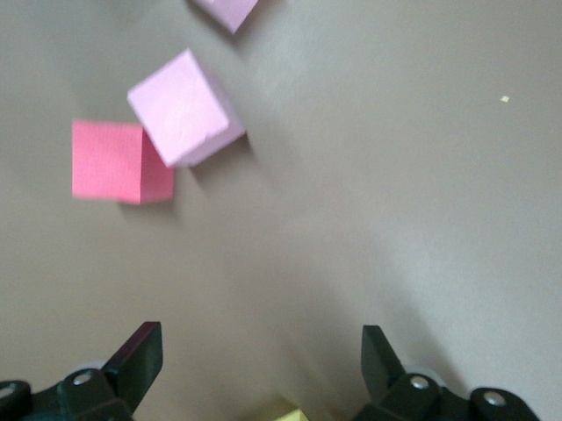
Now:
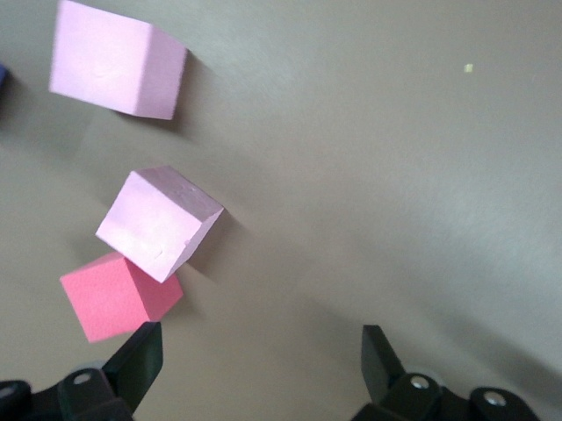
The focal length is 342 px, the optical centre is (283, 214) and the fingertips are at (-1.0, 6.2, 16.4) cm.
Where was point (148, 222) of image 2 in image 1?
[181, 104]
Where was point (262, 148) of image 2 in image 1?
[304, 92]
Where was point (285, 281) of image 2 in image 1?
[272, 221]
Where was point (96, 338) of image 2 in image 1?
[80, 194]
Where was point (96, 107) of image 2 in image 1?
out of view
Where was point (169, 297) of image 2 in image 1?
[161, 188]
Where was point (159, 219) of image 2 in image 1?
[191, 105]
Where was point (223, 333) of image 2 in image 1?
[193, 246]
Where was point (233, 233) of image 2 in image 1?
[243, 158]
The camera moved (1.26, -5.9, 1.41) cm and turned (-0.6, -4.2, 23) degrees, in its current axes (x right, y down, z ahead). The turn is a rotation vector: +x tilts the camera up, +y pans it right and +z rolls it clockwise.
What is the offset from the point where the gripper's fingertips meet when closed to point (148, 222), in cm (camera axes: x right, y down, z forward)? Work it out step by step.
In image 1: (181, 104)
Lens distortion: small
Corrected for the turn = (181, 104) rotated by (0.6, 4.2, -23) degrees = (172, 145)
Parallax in y = 145 − 222 = -77 px
Pixels from centre = 145 − 214 = -69 px
Depth = (focal length × move down − pixels from centre × move ahead) ÷ parallax = (342 × (-5.9) − (-69) × 1.41) ÷ (-77) = (-2017.8 − (-97.29)) ÷ (-77) = -1920.51 ÷ (-77) = 24.9 cm
Right of the camera = (x − centre x) × depth ÷ focal length = (148 − 283) × 24.9 ÷ 342 = -9.8 cm
Down from the camera = (y − centre y) × depth ÷ focal length = (222 − 214) × 24.9 ÷ 342 = 0.6 cm
Offset = (right, down, depth) − fingertips = (-9.8, 0.6, 24.9) − (-1.0, 6.2, 16.4) = (-8.8, -5.6, 8.5) cm
Between the fingers? no
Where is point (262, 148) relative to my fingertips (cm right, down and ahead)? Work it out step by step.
In image 1: (304, 92)
Lens distortion: small
Corrected for the turn = (304, 92) rotated by (0.6, 4.2, -23) degrees = (278, 84)
Parallax in y = 84 − 148 = -64 px
Pixels from centre = 84 − 214 = -130 px
Depth = (focal length × move down − pixels from centre × move ahead) ÷ parallax = (342 × (-5.9) − (-130) × 1.41) ÷ (-64) = (-2017.8 − (-183.3)) ÷ (-64) = -1834.5 ÷ (-64) = 28.7 cm
Right of the camera = (x − centre x) × depth ÷ focal length = (262 − 283) × 28.7 ÷ 342 = -1.8 cm
Down from the camera = (y − centre y) × depth ÷ focal length = (148 − 214) × 28.7 ÷ 342 = -5.5 cm
Offset = (right, down, depth) − fingertips = (-1.8, -5.5, 28.7) − (-1.0, 6.2, 16.4) = (-0.8, -11.7, 12.3) cm
Between the fingers? no
